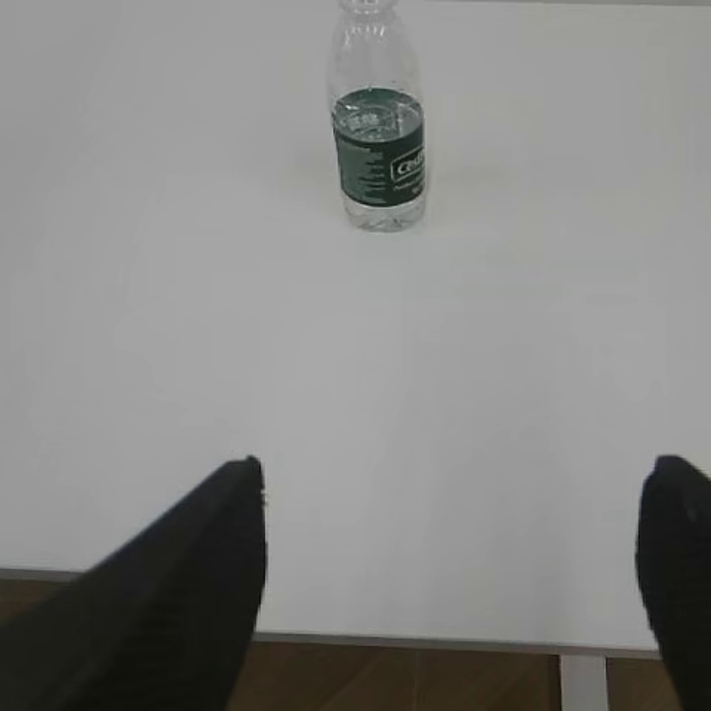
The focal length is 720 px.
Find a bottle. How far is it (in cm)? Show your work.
Pixel: (372, 67)
Edges: (332, 118), (421, 111)
Size in the image = sqrt((421 - 332)^2 + (118 - 111)^2) = 89 px
Physical size: about 5.6 cm
Distance = focal length * physical size / size in the image = 720 * 5.6 / 89 = 45.3 cm
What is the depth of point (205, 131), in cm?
58.7
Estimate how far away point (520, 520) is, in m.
0.38
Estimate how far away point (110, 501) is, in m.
0.39
